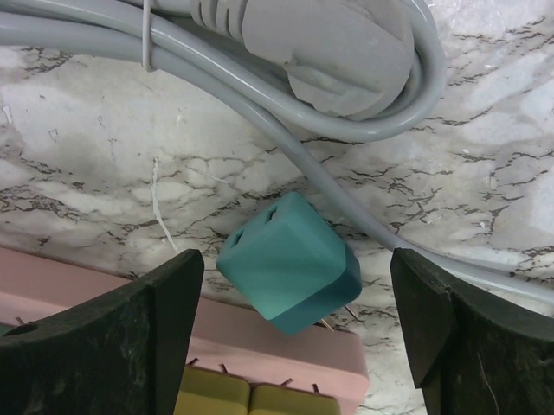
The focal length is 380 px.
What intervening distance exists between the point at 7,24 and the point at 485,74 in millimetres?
141

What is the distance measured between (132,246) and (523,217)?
17.1 centimetres

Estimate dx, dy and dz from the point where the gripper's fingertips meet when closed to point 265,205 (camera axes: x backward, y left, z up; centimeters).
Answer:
(-1.0, 1.3, 2.0)

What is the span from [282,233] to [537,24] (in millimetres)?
112

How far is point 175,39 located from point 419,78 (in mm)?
70

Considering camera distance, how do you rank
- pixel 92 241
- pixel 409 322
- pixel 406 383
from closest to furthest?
pixel 409 322 < pixel 92 241 < pixel 406 383

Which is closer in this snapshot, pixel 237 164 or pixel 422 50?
pixel 422 50

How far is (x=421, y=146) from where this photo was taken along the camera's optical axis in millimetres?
140

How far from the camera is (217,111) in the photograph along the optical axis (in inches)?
5.63

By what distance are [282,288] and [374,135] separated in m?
0.07

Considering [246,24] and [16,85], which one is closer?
[246,24]

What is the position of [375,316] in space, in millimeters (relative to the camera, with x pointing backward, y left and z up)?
(-180, -48, -53)

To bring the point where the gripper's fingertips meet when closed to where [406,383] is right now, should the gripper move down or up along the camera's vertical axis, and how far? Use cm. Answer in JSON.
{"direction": "down", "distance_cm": 7.8}

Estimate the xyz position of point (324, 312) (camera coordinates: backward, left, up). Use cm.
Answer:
(-14.8, -1.9, -4.2)

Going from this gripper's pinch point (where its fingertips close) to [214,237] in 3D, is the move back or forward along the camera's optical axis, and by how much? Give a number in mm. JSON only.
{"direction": "forward", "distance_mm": 19}

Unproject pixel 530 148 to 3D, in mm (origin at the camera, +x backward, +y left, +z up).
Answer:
(-135, -98, 23)

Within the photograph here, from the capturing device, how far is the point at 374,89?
0.09 m

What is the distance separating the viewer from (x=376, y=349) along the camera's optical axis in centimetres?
18.9

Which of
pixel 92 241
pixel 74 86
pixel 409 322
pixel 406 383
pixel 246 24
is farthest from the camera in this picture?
pixel 406 383

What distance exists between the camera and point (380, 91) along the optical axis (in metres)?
0.09

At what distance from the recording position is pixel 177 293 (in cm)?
12.3

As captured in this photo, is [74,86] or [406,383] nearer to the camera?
[74,86]

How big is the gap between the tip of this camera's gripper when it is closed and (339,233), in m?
0.02

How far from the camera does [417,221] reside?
0.15 meters

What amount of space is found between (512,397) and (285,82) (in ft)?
0.31

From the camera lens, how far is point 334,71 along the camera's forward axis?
89 millimetres

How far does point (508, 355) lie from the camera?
0.198 ft
